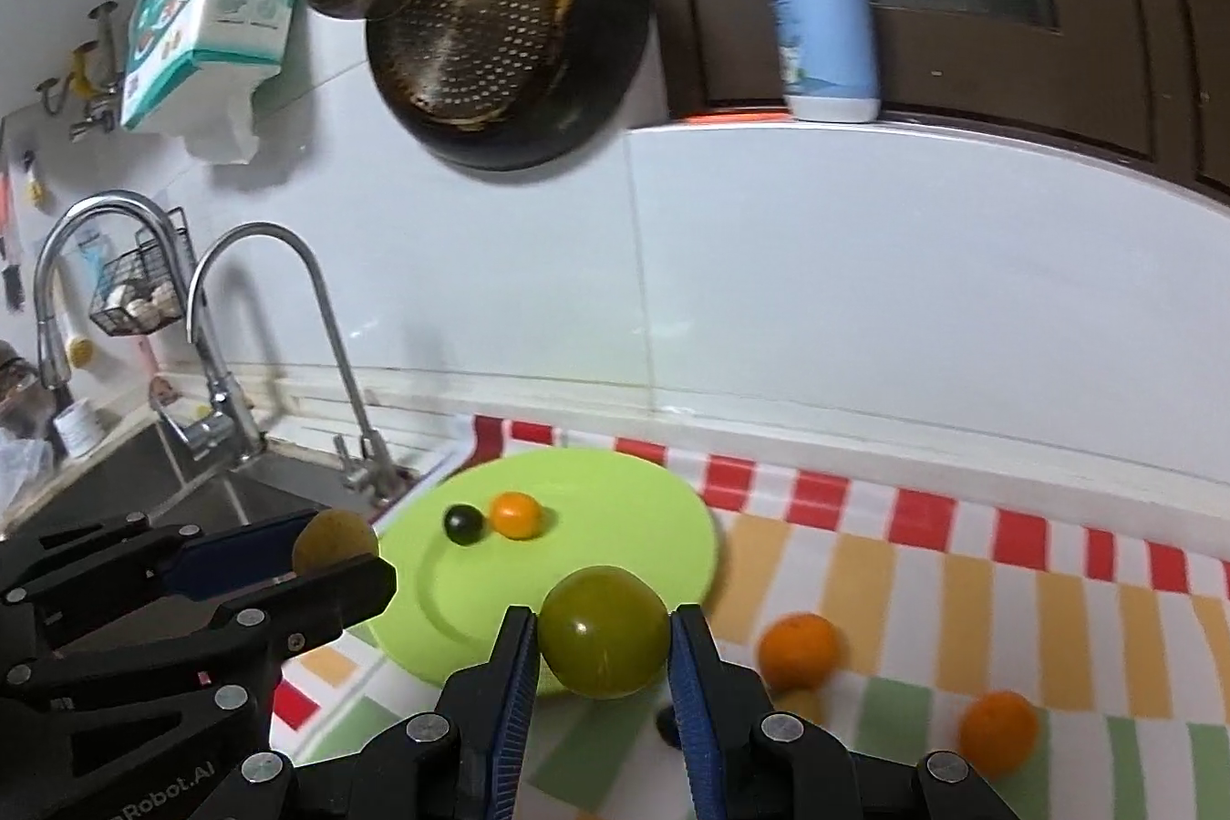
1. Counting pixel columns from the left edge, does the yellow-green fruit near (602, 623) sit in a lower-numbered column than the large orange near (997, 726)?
yes
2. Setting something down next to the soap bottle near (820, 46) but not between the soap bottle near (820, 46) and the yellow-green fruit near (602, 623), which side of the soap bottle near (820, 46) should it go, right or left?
right
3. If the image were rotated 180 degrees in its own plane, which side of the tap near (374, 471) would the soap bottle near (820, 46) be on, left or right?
left
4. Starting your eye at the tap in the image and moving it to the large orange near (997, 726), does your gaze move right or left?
right
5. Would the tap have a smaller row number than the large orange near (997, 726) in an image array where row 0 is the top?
yes
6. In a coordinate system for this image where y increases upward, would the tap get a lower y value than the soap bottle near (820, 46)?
yes
